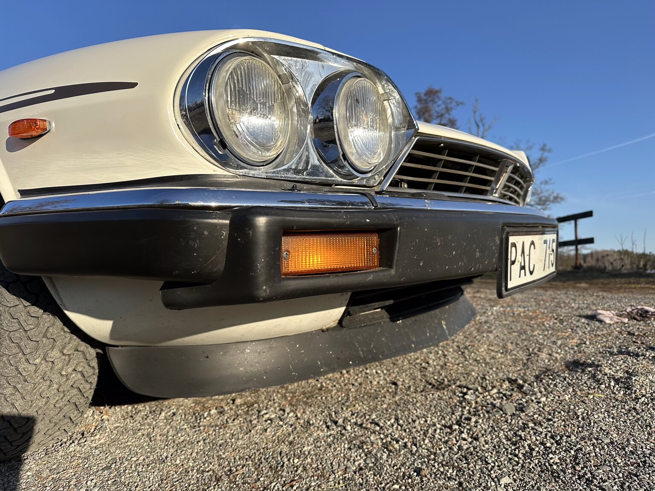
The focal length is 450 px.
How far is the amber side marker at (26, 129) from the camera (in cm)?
73.5
